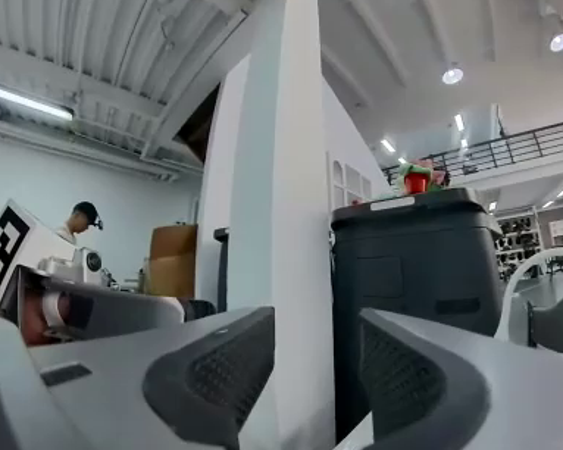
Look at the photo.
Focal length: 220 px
camera to pixel x=350, y=2 distance pls
Pixel x=350, y=2 lies at roughly 9.2 ft from the camera.
Tell me the distance from the viewpoint to pixel x=503, y=122.
The distance between the camera and pixel x=503, y=122 comes out to 11.2 ft.
Which has more distance from the camera: pixel x=332, y=144 or pixel x=225, y=9?
In this photo, of pixel x=225, y=9 and pixel x=332, y=144, the more distant one is pixel x=332, y=144.
How far back from the lens is pixel x=209, y=297?
From where the picture was taken, pixel x=209, y=297 is about 4.6 ft away.
How far is pixel x=165, y=274 from me, looking through this camera?
The camera is separated from pixel x=165, y=274 by 4.8 ft.
What's the camera's distance to pixel x=143, y=53?
Pixel x=143, y=53 lies at roughly 5.4 ft from the camera.
